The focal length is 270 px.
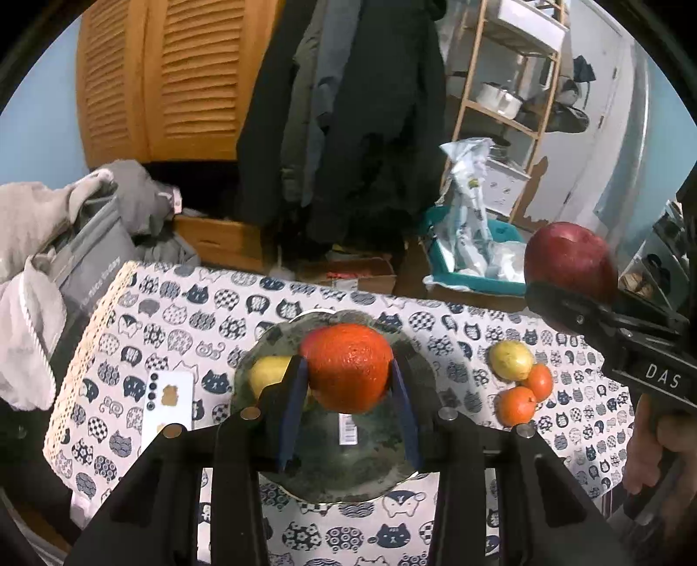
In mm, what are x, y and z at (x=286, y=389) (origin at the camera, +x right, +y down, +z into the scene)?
(-22, 35, 92)

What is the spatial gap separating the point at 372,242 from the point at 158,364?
724 millimetres

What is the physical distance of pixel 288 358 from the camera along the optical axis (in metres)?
0.297

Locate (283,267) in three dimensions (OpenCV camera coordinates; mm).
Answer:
(-229, -97, 948)

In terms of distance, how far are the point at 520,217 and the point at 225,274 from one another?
1.946 meters

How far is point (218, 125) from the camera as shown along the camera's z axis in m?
0.521

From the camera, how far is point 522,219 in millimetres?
1592

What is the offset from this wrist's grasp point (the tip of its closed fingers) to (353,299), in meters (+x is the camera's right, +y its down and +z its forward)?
(0.012, -0.026, 0.291)

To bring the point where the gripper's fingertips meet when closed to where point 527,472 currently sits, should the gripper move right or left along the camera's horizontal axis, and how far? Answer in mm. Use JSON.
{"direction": "right", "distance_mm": 49}

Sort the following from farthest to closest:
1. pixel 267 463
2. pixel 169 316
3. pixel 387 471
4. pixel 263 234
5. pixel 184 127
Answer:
pixel 263 234 > pixel 184 127 > pixel 169 316 > pixel 387 471 > pixel 267 463

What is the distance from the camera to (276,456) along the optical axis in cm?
6.4

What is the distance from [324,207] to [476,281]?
37.9cm

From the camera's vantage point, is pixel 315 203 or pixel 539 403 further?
pixel 315 203

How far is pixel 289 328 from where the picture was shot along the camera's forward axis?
0.379 metres

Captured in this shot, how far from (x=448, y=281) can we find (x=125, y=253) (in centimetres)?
68.4

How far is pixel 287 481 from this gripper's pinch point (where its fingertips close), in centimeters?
22.4

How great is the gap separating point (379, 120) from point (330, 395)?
49.3 cm

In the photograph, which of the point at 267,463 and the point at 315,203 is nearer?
the point at 267,463

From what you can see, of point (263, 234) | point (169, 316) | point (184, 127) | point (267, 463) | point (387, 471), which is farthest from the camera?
point (263, 234)

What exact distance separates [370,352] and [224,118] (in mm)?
682

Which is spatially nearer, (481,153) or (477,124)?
(481,153)

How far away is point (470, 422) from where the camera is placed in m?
0.071

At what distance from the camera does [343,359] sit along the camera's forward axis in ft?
0.367

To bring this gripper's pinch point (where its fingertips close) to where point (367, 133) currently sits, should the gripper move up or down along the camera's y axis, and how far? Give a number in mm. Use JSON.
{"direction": "up", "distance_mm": 331}

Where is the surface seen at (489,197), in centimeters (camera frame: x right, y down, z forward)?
(45.8, -30.8, 72.9)

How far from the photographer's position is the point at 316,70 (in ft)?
1.218

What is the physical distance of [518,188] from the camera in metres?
0.684
